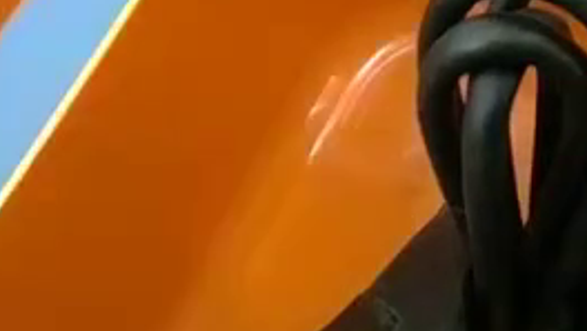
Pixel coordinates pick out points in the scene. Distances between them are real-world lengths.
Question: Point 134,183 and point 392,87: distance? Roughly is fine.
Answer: I get 7 cm.

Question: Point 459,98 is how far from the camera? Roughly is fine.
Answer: Approximately 8 cm.

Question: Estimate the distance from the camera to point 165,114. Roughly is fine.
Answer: Roughly 15 cm from the viewpoint.

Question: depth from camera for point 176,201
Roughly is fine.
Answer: Depth: 17 cm.

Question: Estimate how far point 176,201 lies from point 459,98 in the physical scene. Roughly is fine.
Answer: Roughly 10 cm in a straight line.

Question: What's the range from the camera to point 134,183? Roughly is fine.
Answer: It's about 16 cm away.

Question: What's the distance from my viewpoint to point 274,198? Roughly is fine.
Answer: 20 cm.

